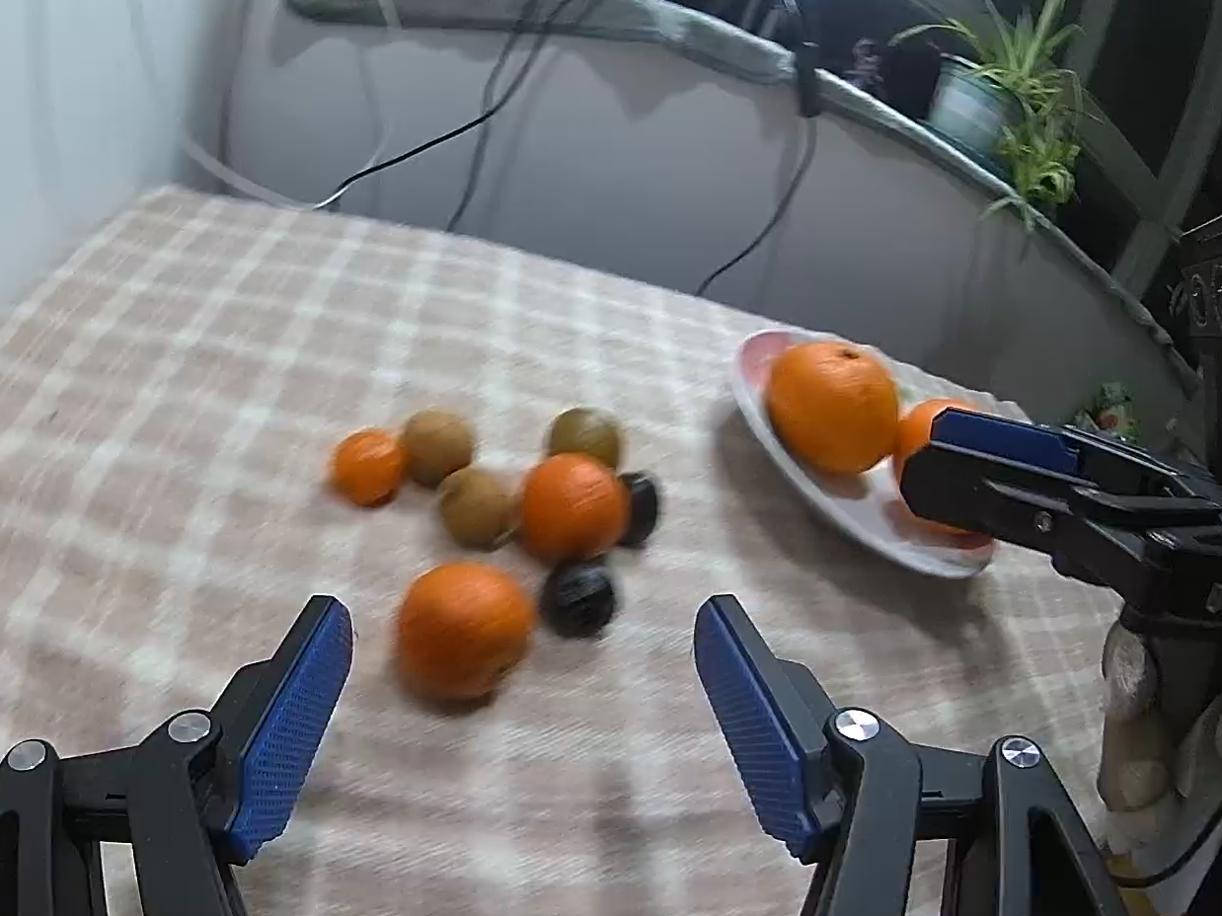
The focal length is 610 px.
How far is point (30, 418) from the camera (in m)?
0.18
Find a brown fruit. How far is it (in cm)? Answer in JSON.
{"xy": [439, 443], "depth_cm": 21.6}
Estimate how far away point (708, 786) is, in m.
0.16
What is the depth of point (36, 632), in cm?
13.2
